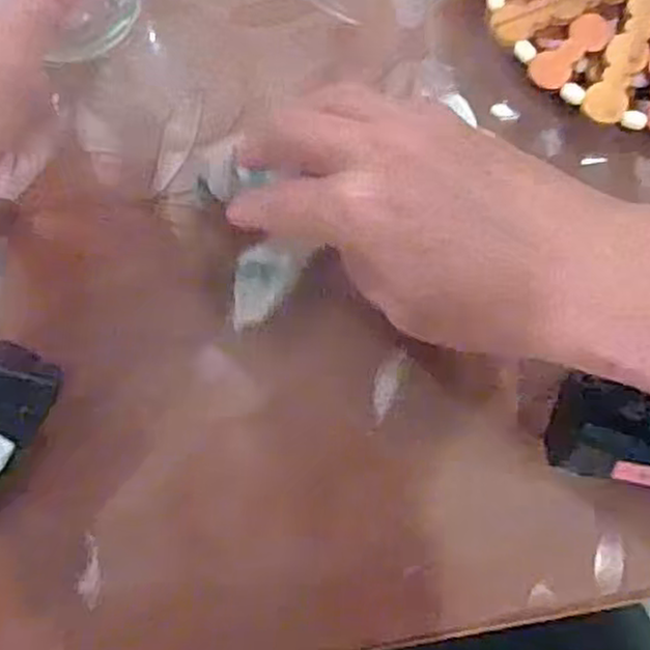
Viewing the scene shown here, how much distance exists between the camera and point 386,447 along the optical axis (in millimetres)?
294

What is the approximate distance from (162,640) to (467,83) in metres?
0.258

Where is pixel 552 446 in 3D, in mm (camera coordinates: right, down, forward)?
(83, 43, 273)

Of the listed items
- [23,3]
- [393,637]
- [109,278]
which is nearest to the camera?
[23,3]

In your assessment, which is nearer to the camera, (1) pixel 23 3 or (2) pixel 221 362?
(1) pixel 23 3

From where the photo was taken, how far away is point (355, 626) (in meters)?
0.281

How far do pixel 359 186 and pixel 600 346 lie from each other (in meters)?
0.088

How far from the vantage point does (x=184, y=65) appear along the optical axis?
330 millimetres

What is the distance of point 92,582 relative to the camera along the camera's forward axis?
0.283 meters

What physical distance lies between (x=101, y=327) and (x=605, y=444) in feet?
0.651

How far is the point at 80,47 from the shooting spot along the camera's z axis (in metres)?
0.328

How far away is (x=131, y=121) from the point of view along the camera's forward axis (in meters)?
0.326

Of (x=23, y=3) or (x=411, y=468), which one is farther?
(x=411, y=468)

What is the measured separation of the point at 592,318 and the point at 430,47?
177 millimetres

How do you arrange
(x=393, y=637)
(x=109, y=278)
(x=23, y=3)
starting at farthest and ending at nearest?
(x=109, y=278), (x=393, y=637), (x=23, y=3)

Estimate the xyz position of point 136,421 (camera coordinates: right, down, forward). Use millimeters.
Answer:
(-74, 36, 297)

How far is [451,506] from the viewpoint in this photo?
0.290m

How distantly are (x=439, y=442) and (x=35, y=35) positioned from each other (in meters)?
0.206

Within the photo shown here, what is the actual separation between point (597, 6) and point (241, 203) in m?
0.174

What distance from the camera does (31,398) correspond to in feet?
0.894

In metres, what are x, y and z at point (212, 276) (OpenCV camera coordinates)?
(-0.046, -0.021, 0.306)

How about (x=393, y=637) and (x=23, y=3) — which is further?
(x=393, y=637)

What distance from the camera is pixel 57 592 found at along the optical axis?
0.927ft
